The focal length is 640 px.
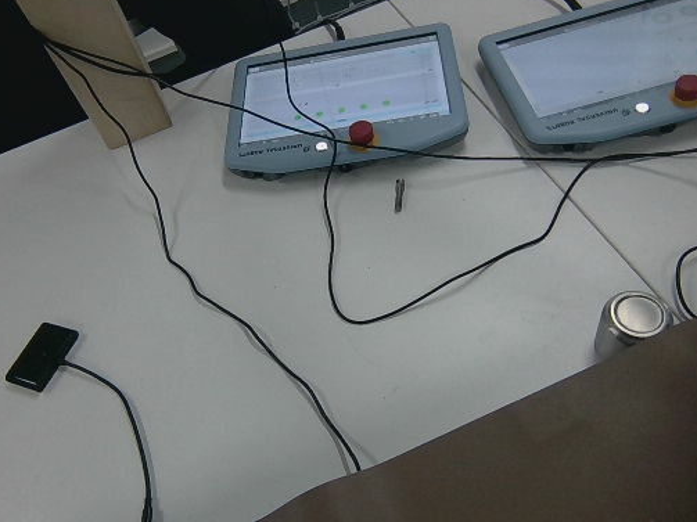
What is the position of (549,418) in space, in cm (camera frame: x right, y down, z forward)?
(14.1, 11.1, 45.1)

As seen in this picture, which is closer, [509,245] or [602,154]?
[509,245]

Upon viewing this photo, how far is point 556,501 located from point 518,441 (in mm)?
46

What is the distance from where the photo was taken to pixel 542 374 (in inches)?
23.00

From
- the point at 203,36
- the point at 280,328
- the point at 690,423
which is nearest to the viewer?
the point at 690,423

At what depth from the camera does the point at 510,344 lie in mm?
609

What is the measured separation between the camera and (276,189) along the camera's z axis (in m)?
0.788

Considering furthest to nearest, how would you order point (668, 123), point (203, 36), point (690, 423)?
1. point (203, 36)
2. point (668, 123)
3. point (690, 423)

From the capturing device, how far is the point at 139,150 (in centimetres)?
87.7

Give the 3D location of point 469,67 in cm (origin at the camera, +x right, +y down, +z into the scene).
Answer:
(16.0, -25.7, 86.4)

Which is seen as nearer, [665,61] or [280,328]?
[280,328]

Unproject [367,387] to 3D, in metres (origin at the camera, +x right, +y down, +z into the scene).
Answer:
(0.018, 0.120, 0.607)

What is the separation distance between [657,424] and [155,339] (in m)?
0.483

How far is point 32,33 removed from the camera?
741mm

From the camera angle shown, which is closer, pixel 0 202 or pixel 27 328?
pixel 27 328

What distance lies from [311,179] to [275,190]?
0.046 meters

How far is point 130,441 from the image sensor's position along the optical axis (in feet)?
2.011

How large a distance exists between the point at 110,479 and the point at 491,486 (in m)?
0.361

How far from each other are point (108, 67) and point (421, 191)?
16.21 inches

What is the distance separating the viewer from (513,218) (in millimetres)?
700

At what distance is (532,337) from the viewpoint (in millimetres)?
609

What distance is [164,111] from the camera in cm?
87.5

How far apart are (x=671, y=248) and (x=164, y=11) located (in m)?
0.870
